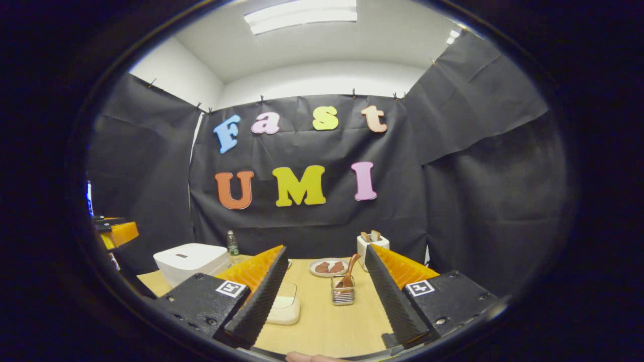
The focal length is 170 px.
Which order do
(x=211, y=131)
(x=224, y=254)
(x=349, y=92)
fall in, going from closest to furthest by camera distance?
(x=224, y=254), (x=211, y=131), (x=349, y=92)

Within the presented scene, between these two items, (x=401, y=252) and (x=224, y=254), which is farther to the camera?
(x=401, y=252)

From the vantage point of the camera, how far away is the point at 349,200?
108.8 centimetres

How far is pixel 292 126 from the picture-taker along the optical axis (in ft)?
3.821

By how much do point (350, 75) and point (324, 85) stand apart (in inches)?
15.52

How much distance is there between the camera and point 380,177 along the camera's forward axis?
1102 millimetres

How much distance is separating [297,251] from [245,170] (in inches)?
29.62

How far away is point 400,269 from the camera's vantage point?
3.65 inches

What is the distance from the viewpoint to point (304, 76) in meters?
1.518

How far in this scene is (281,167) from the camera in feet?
3.624

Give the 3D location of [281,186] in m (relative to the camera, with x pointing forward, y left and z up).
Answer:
(1.090, 0.292, -0.018)

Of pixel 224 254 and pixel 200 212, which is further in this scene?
pixel 200 212

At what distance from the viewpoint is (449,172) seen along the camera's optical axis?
2.552ft

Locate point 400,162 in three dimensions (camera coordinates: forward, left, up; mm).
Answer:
(1100, -577, 185)

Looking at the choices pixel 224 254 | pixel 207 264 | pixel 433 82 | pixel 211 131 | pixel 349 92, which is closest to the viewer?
pixel 207 264

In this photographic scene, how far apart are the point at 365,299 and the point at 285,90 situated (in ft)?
6.572

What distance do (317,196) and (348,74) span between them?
1701 millimetres

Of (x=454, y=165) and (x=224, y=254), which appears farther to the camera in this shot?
(x=454, y=165)

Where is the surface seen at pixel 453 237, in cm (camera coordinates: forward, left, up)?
(70.5, -80.2, -37.3)

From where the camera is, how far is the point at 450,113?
2.207 feet

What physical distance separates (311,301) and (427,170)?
1.140m

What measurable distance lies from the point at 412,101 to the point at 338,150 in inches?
32.91

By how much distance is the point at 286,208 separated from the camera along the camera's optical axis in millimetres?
1079
